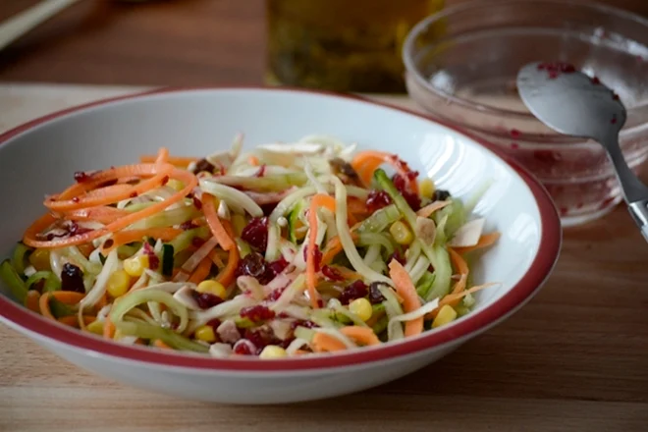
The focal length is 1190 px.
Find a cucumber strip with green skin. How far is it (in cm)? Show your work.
Pixel: (427, 249)
Edges: (380, 169), (449, 291)
Apparent size = sqrt((449 - 380)^2 + (291 - 169)^2) = 140 px
Real size ≈ 5.4 cm
Distance = focal length * real size / apparent size = 1190 * 5.4 / 140 = 45.9 cm
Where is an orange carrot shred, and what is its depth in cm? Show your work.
Pixel: (406, 297)
Edges: (395, 259), (418, 334)
Apparent size = sqrt((418 - 395)^2 + (334 - 259)^2) = 78 px
Real size ≈ 2.9 cm
Distance = focal length * real size / apparent size = 1190 * 2.9 / 78 = 44.2 cm
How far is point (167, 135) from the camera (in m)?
0.542
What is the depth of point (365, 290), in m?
0.448
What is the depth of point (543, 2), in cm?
64.0
